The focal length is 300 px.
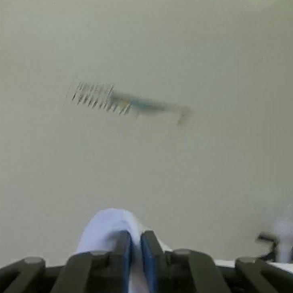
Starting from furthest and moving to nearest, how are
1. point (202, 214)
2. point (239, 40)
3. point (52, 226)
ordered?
point (239, 40)
point (202, 214)
point (52, 226)

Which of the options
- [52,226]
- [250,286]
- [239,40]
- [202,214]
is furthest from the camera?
[239,40]

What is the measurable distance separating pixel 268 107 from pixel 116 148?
16.05 inches

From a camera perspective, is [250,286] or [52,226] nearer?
[250,286]

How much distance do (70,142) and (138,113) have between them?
161 millimetres

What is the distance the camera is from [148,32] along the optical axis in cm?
69.2

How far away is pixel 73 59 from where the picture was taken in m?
0.640

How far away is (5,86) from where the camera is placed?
1.947 ft

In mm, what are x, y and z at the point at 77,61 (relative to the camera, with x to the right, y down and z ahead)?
(-152, -192, 641)

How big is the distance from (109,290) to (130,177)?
21.11 inches

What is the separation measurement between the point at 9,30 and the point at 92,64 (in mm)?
222

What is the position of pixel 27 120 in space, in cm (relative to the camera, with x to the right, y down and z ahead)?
(-24.9, -5.7, 59.3)

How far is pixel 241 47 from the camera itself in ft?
2.446

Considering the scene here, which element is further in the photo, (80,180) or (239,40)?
(239,40)

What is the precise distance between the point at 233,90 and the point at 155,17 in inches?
10.45

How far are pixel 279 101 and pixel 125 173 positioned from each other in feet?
1.488

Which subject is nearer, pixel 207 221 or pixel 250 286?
pixel 250 286

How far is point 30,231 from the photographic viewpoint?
1.847 ft

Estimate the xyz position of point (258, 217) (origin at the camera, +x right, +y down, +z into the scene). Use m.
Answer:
(0.273, 0.169, 0.681)

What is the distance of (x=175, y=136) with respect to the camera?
663 millimetres

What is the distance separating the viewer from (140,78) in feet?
2.186

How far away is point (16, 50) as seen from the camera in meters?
0.613

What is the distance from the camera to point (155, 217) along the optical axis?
24.67 inches
